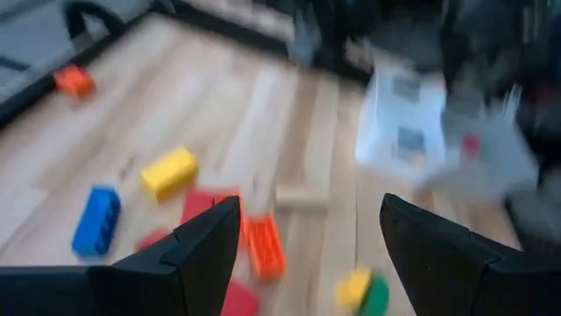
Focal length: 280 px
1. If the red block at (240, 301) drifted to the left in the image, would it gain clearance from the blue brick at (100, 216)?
no
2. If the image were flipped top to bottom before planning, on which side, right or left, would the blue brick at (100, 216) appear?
left
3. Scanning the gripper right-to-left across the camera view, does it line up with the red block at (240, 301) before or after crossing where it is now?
after
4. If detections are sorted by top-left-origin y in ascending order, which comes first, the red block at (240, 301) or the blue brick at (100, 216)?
the blue brick
